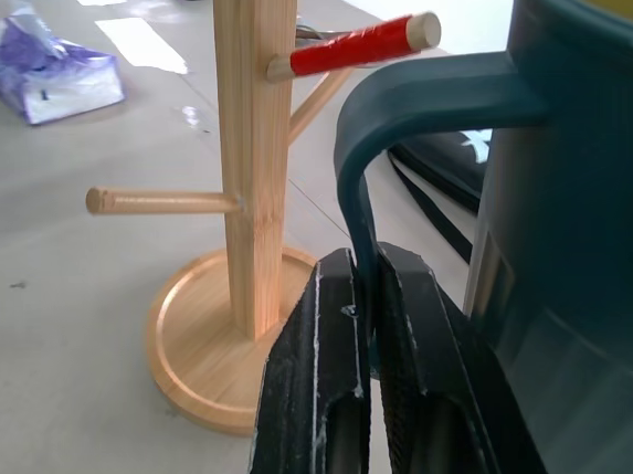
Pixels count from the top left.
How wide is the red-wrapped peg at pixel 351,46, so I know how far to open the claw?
1.1 centimeters
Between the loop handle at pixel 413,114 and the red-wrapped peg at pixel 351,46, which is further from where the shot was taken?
The red-wrapped peg
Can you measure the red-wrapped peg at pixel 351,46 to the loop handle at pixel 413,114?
7.7 centimeters
